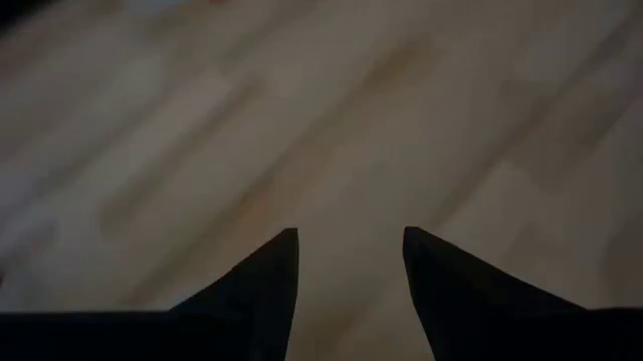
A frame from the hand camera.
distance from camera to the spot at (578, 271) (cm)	23.7
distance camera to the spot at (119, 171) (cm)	31.0
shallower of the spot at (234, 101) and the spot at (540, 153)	spot at (540, 153)
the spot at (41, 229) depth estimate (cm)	29.8
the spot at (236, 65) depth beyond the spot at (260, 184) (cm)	5.1
